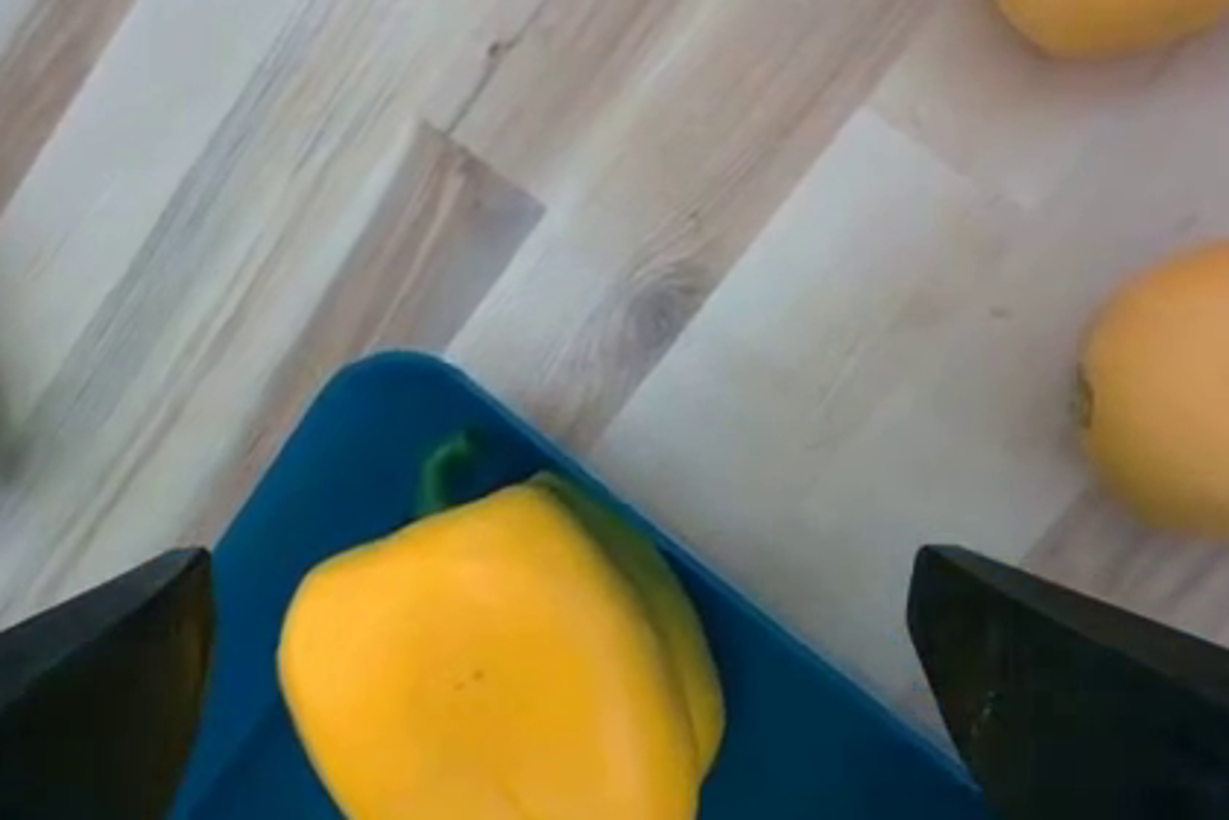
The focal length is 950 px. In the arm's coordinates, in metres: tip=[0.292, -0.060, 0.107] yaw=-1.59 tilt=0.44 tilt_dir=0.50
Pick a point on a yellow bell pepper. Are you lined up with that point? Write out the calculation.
Yellow bell pepper: at (504, 692)
Spot straight below the gripper: (613, 551)
Error right in the image ≈ -0.017 m
Error up in the image ≈ -0.023 m
Image right, in the arm's axes = (cos(yaw), sin(yaw)) = (cos(-1.59), sin(-1.59)) = (-0.019, -1.000)
Image up, in the arm's axes = (-sin(yaw), cos(yaw)) = (1.000, -0.019)
Move = error right × image right + error up × image up = -0.017 × (-0.019, -1.000) + (-0.023) × (1.000, -0.019) = (-0.023, 0.017) m
Goal = tip + move = (0.292, -0.060) + (-0.023, 0.017) = (0.269, -0.043) m
Distance to move = √((-0.023)² + 0.017²) = 0.029 m
Lined up (within 0.02 m)? 0.029 ≥ 0.02, so no
